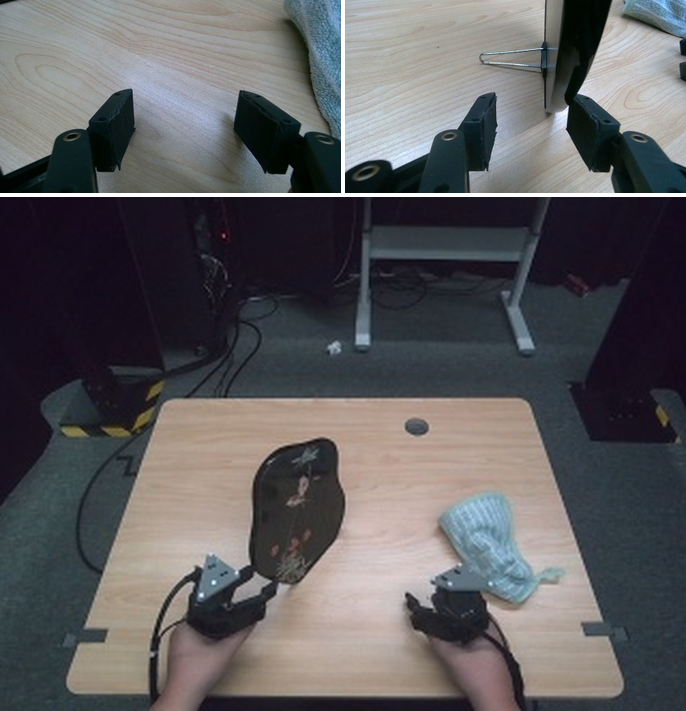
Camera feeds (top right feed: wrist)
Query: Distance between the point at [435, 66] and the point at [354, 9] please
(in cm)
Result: 17.3 cm
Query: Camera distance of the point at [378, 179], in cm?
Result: 4.9 cm
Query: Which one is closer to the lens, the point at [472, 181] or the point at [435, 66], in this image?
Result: The point at [472, 181]
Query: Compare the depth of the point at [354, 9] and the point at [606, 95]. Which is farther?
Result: The point at [354, 9]
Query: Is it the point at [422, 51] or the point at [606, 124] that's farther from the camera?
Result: The point at [422, 51]
